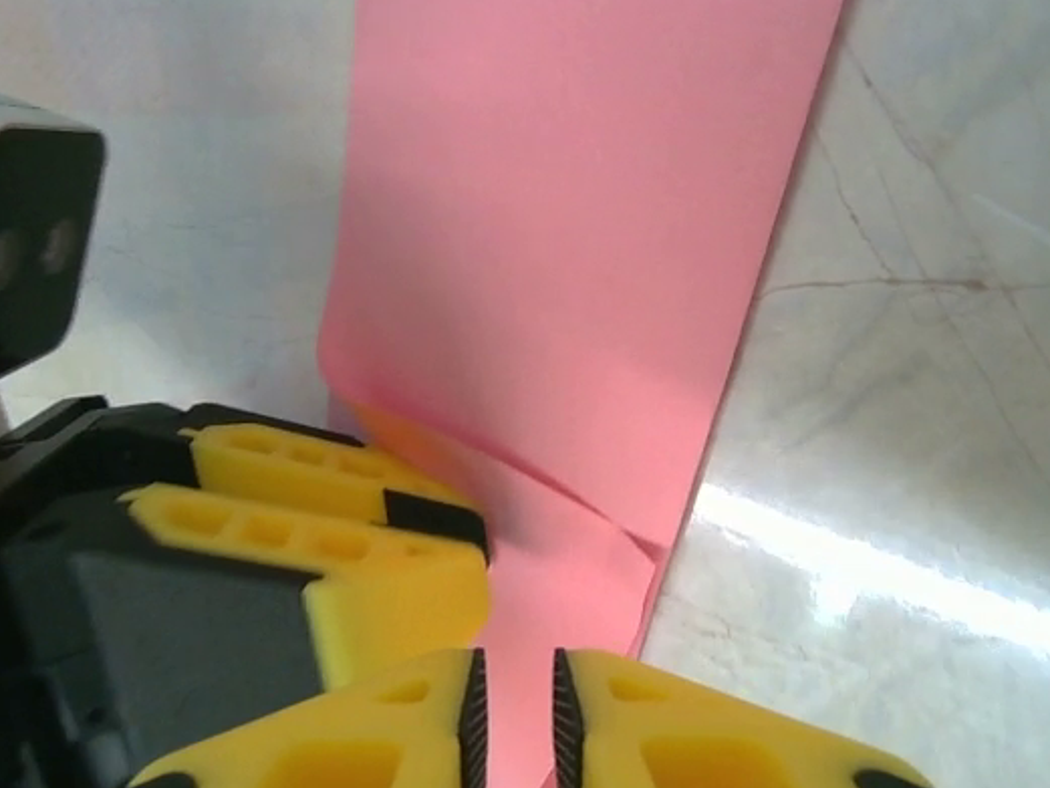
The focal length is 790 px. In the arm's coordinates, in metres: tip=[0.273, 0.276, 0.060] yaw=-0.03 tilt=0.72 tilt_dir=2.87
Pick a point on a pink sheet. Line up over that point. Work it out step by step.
Pink sheet: pixel (585, 79)
Going straight down, the gripper lands at: (720, 531)
Offset right in the picture ≈ -0.027 m
Offset up in the picture ≈ 0.071 m
Picture right, in the arm's axes = (cos(yaw), sin(yaw)) = (cos(-0.03), sin(-0.03)) = (1.000, -0.030)
Picture up, in the arm's axes = (-sin(yaw), cos(yaw)) = (0.030, 1.000)
Move = offset right × picture right + offset up × picture up = -0.027 × (1.000, -0.030) + 0.071 × (0.030, 1.000) = (-0.025, 0.072) m
New position = tip + move = (0.273, 0.276) + (-0.025, 0.072) = (0.248, 0.348) m
Distance to move = √((-0.025)² + 0.072²) = 0.076 m
Lined up before moving (within 0.02 m)? 0.076 ≥ 0.02, so no
